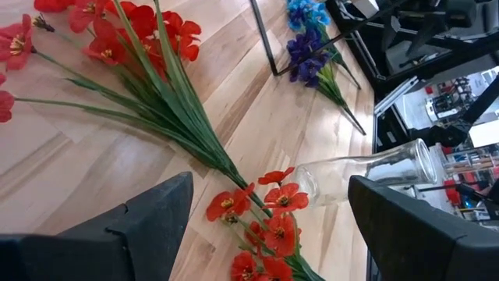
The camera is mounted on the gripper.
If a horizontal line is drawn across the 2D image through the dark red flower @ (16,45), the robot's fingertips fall below it.
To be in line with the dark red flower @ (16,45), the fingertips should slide 6 inches to the left.
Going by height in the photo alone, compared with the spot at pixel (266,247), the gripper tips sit higher.
